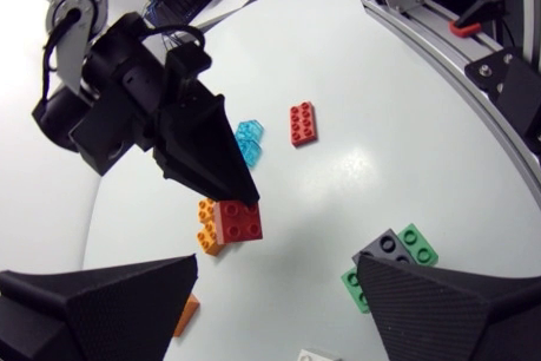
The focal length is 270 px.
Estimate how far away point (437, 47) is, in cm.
23.2
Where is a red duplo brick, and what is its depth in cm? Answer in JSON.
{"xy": [236, 217], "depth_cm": 19.4}
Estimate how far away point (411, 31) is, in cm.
26.4
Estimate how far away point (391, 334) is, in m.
0.077
